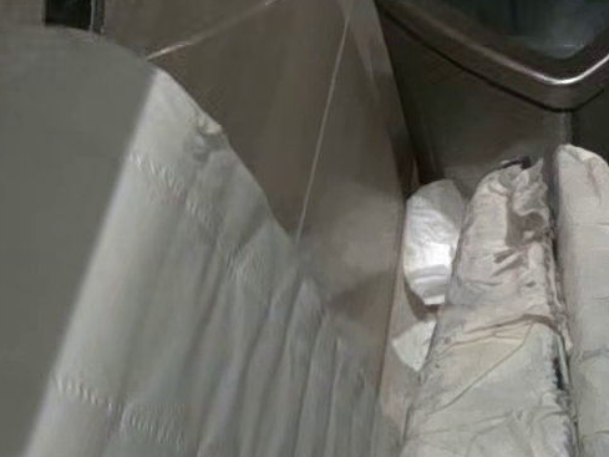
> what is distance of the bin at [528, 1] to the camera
28.0 inches.
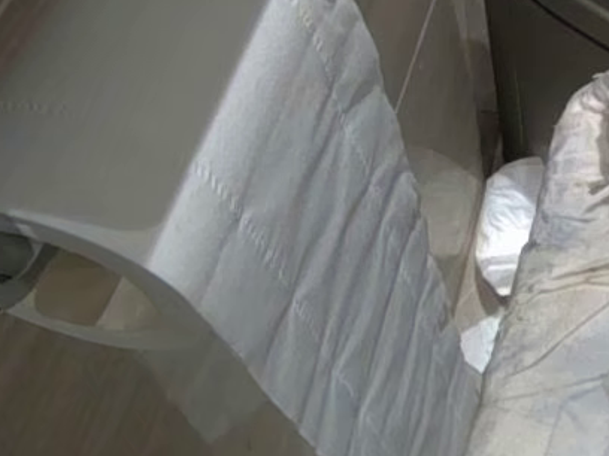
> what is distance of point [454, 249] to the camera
31.8 inches.
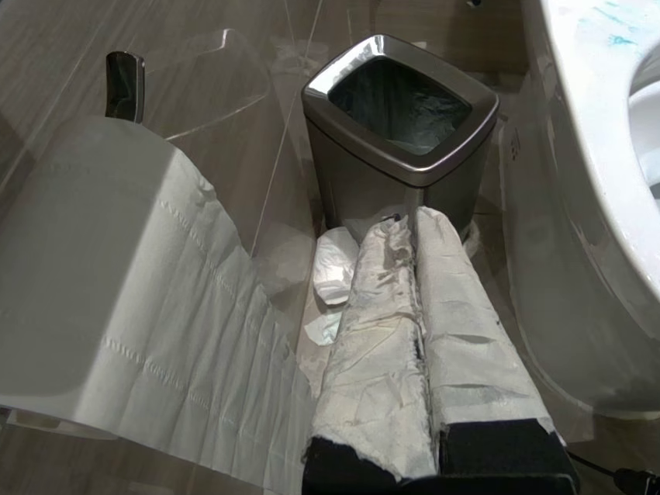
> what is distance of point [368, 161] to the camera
24.0 inches.
